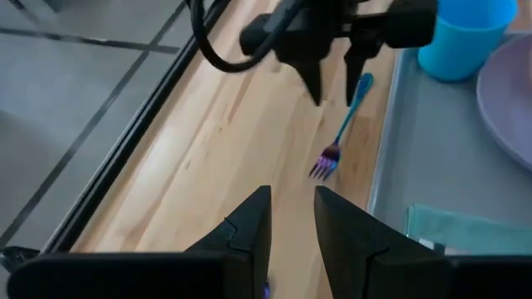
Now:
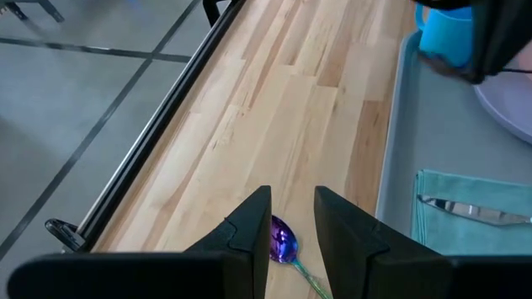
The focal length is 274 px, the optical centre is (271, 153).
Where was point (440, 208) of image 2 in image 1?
hidden
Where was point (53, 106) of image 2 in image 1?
[51, 99]
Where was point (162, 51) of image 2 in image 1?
[159, 43]
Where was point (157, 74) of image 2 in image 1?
[154, 67]
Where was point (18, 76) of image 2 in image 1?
[16, 67]
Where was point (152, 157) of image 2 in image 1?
[122, 176]
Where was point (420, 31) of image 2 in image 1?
hidden
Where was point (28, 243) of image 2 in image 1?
[25, 239]
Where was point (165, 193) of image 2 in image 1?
[132, 219]
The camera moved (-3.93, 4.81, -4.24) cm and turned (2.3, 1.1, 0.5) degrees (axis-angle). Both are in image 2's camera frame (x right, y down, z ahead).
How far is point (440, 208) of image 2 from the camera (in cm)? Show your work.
Same point in image 1: hidden, so can't triangulate
Estimated depth ≈ 31.7 cm
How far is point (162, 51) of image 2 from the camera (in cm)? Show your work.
Same point in image 1: (159, 43)
Lens distortion: small
Corrected for the turn = (159, 43) rotated by (-2.3, -1.1, -0.5) degrees = (154, 56)
Shift in x = 154 - 162 = -8 px, too small to triangulate
Estimated depth ≈ 211.1 cm
